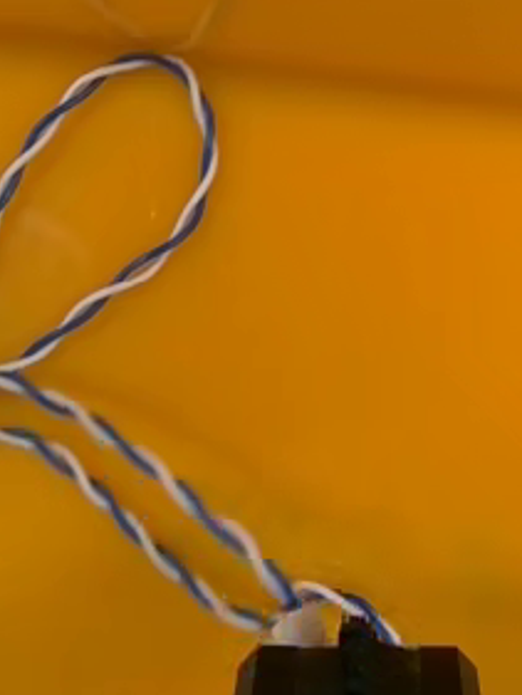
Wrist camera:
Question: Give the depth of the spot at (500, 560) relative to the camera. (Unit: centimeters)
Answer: Depth: 14.0 centimeters.

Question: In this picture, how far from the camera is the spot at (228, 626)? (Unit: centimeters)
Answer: Roughly 14.3 centimeters from the viewpoint.

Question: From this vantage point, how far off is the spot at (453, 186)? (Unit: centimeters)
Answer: Looks like 13.6 centimeters.

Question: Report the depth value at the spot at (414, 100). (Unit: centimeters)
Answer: Depth: 13.5 centimeters.

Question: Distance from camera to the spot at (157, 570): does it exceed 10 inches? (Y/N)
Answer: N.

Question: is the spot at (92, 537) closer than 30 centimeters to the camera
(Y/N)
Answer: Y.

